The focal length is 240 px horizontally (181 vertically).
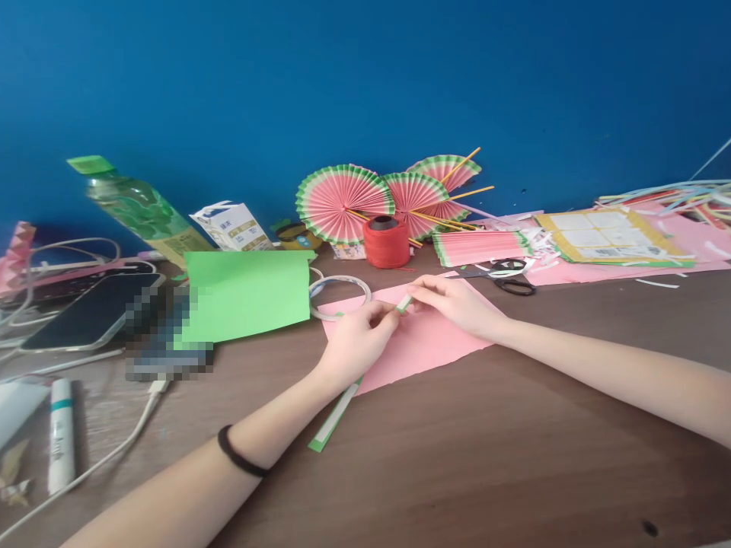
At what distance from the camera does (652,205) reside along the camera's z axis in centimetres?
38.7

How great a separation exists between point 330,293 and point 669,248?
532 mm

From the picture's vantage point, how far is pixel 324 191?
0.364 metres

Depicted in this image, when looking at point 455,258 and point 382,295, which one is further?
point 455,258

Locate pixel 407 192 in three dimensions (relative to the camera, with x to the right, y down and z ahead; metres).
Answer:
(0.064, -0.161, 0.355)

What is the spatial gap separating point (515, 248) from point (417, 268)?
0.544ft

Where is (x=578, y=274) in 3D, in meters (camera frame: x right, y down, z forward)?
(0.308, 0.001, 0.312)

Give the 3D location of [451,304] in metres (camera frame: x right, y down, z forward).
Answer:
(0.090, 0.041, 0.240)

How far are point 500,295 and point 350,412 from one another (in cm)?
24.7

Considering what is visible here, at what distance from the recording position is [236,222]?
1.161ft

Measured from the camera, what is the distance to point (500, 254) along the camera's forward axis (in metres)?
0.364

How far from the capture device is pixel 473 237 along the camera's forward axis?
38.9 centimetres

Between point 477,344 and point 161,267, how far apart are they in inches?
21.03

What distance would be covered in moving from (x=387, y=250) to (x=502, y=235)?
7.98 inches

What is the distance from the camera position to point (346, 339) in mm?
229

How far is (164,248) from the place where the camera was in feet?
1.271

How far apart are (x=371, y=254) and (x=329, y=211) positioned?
4.18 inches

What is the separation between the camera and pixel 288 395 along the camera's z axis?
202 millimetres

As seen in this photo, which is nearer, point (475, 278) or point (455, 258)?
point (475, 278)

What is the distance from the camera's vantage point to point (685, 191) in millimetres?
384
